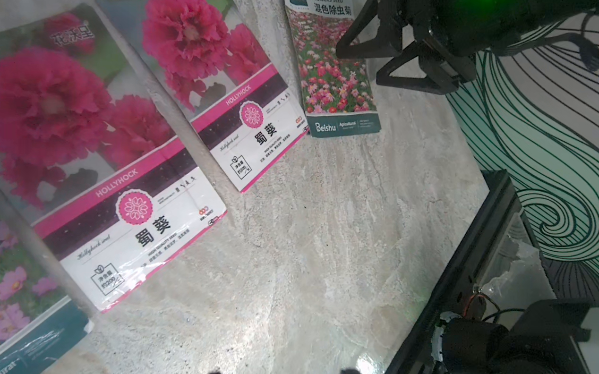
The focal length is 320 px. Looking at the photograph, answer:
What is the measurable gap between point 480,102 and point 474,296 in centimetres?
28.9

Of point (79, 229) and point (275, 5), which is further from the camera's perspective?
point (275, 5)

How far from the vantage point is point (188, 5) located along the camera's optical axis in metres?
0.274

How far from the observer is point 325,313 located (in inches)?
11.93

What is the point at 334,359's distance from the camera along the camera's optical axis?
0.985ft

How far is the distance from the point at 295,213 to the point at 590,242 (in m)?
0.531

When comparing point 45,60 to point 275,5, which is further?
point 275,5

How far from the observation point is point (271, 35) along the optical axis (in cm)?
32.3

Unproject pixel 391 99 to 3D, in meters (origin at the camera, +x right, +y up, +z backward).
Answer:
(0.116, 0.104, -0.416)

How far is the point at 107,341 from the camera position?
0.201 metres

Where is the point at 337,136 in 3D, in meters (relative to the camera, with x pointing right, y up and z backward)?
(0.039, 0.051, -0.349)

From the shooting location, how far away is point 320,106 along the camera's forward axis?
1.121ft

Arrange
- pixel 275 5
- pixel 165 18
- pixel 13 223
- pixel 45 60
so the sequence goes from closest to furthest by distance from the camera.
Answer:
pixel 13 223 < pixel 45 60 < pixel 165 18 < pixel 275 5

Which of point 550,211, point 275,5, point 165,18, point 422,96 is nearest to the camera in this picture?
point 165,18

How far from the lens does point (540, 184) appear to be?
53.5 cm

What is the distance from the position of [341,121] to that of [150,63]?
0.648 feet

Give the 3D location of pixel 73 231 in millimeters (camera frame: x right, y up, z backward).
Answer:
(-148, -27, -199)

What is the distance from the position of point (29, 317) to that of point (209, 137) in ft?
0.542

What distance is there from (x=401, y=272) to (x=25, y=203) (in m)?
0.354

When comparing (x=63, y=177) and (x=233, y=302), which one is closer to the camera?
(x=63, y=177)

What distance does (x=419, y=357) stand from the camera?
35.3 cm

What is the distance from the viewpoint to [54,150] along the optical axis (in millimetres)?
201

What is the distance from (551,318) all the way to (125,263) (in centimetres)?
36.6
